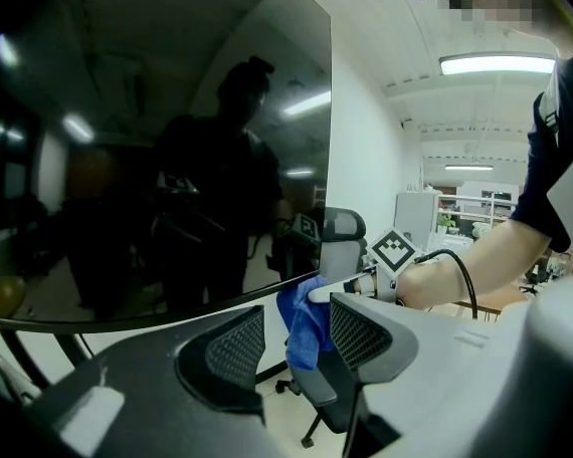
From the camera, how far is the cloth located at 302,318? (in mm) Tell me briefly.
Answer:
Close to 218 millimetres.
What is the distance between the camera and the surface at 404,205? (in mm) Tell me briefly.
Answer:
That's 1581 millimetres.
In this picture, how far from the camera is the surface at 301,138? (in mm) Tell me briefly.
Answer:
209 millimetres or so.
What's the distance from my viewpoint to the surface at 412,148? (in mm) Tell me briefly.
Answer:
Its depth is about 1843 millimetres.
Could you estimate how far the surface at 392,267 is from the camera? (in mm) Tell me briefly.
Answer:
Approximately 200 millimetres.
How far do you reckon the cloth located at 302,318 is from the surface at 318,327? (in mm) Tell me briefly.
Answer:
Estimated: 30 millimetres.
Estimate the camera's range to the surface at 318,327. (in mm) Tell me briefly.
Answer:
214 millimetres, roughly.
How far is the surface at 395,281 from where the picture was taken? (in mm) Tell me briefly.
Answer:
193 millimetres.
